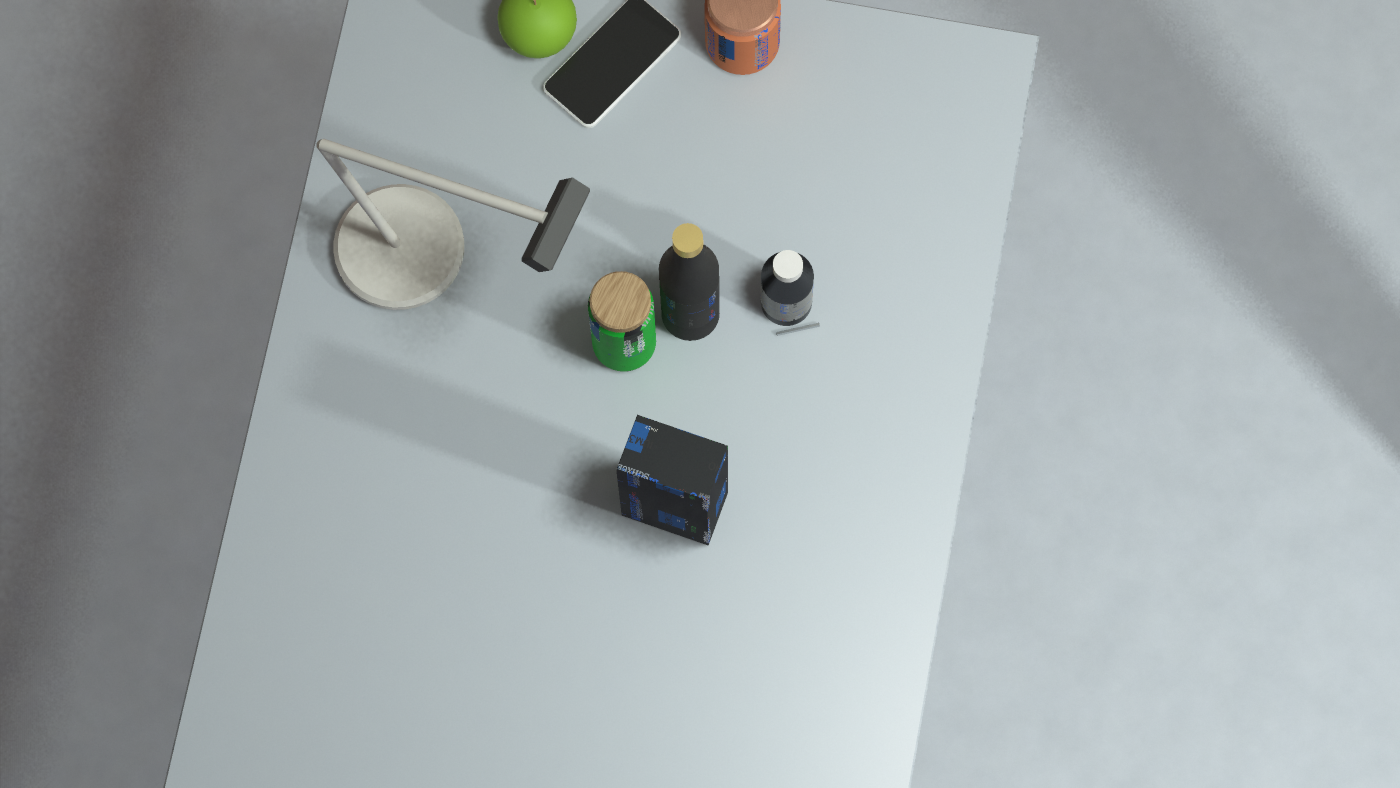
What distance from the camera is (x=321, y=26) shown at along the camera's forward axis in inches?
182.86

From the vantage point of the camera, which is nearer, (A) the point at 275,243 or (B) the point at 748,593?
(B) the point at 748,593

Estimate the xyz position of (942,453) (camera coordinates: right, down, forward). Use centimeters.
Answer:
(24.6, 6.0, 362.8)

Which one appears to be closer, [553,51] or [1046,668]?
[553,51]

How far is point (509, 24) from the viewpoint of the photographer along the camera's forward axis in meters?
3.702

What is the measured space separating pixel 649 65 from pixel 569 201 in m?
0.400

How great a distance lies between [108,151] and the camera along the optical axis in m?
4.597

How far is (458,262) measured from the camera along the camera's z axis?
3.677 metres

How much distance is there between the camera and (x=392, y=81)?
12.313 feet

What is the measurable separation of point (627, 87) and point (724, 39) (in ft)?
0.434

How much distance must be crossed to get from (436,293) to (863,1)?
3.823ft

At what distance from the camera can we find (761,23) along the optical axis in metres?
3.645

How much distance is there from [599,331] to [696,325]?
0.392 ft

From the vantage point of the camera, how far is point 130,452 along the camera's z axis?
14.691 feet

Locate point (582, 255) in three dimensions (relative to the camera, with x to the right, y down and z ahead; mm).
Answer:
(-121, -143, 3694)

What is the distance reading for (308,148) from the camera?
4.595m

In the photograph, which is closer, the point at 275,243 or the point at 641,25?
the point at 641,25

